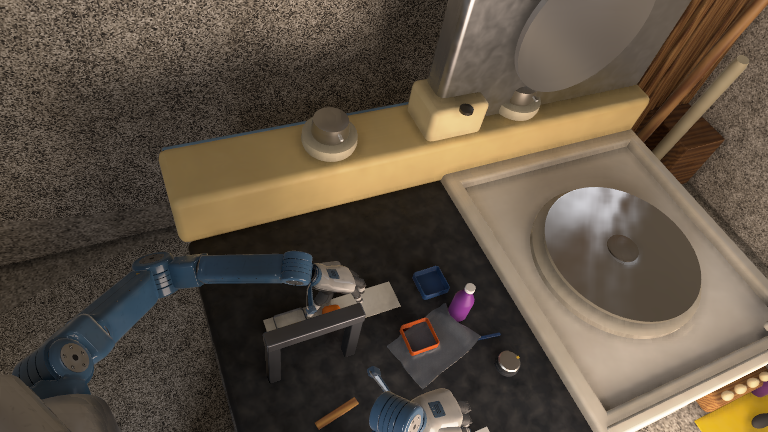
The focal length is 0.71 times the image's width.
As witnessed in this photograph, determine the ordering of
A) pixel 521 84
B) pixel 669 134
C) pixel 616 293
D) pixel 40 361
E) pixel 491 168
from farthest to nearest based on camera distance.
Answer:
1. pixel 669 134
2. pixel 491 168
3. pixel 521 84
4. pixel 616 293
5. pixel 40 361

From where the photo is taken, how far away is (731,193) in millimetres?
3438

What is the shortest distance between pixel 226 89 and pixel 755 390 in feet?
9.737

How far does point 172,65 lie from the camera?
2152 mm

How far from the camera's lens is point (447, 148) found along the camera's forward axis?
2.071m

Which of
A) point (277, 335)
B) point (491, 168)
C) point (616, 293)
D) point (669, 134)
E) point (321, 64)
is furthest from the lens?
point (669, 134)

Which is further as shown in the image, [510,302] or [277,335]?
[510,302]

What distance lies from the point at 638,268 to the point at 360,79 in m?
1.471

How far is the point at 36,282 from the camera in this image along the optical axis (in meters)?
2.630

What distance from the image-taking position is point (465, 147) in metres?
2.111

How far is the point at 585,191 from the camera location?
87.14 inches

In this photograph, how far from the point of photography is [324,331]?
1.486m

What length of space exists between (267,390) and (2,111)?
1.441 m

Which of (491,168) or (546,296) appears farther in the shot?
(491,168)

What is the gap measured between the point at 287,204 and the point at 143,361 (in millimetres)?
1154

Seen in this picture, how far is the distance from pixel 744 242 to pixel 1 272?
417.8cm

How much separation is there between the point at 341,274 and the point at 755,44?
2.894m

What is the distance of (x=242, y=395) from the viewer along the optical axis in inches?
63.38

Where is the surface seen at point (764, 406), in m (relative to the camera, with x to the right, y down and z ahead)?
(1.927, 0.965, 2.783)

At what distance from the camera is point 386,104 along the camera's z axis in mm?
2827

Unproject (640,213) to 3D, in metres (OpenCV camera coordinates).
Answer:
(1.020, -0.010, 2.184)

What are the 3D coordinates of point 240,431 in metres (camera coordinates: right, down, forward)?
(-0.407, 0.611, 1.556)

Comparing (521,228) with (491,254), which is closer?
(491,254)
